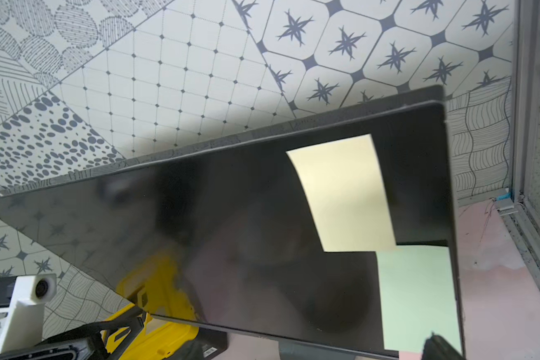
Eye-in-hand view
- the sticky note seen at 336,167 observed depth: 16.3 cm
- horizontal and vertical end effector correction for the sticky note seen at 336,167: right: 1.5 cm, up: 2.8 cm
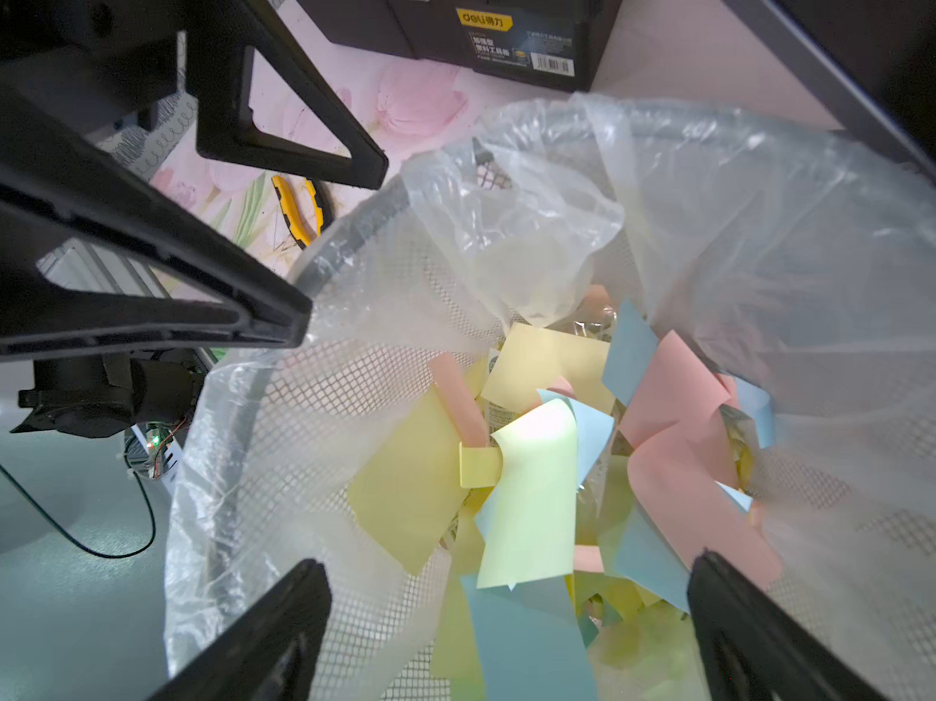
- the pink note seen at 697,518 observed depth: 19.2 cm
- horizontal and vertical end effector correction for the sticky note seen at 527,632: right: 0.9 cm, down: 8.4 cm
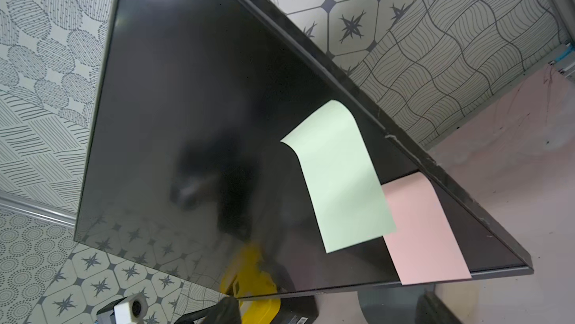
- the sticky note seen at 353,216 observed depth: 14.6 cm
